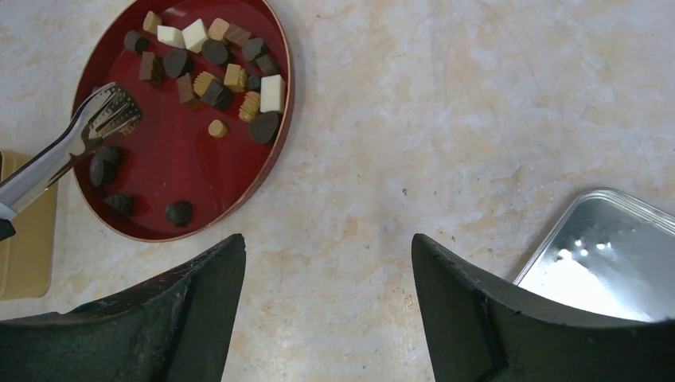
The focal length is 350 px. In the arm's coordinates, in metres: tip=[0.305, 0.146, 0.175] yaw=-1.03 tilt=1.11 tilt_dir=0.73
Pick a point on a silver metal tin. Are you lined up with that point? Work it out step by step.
Silver metal tin: pixel (598, 268)
Spot straight below the gripper: (396, 253)
Offset right in the image ≈ 0.146 m
Offset up in the image ≈ -0.013 m
Image right, in the arm's axes = (cos(yaw), sin(yaw)) = (cos(-1.03), sin(-1.03)) = (0.515, -0.857)
Image up, in the arm's axes = (-sin(yaw), cos(yaw)) = (0.857, 0.515)
Move = offset right × image right + offset up × image up = 0.146 × (0.515, -0.857) + (-0.013) × (0.857, 0.515) = (0.064, -0.132) m
Target = tip + move = (0.305, 0.146) + (0.064, -0.132) = (0.369, 0.014) m
Length of the move = √(0.064² + (-0.132)²) = 0.147 m
Lined up (within 0.02 m)? 0.147 ≥ 0.02, so no
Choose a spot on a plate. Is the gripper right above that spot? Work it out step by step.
Plate: pixel (184, 165)
Spot straight below the gripper: (396, 253)
Offset right in the image ≈ -0.231 m
Offset up in the image ≈ 0.097 m
Image right, in the arm's axes = (cos(yaw), sin(yaw)) = (cos(-1.03), sin(-1.03)) = (0.515, -0.857)
Image up, in the arm's axes = (-sin(yaw), cos(yaw)) = (0.857, 0.515)
Move = offset right × image right + offset up × image up = -0.231 × (0.515, -0.857) + 0.097 × (0.857, 0.515) = (-0.036, 0.248) m
Target = tip + move = (0.305, 0.146) + (-0.036, 0.248) = (0.269, 0.394) m
Length of the move = √((-0.036)² + 0.248²) = 0.251 m
Lined up (within 0.02 m)? 0.251 ≥ 0.02, so no
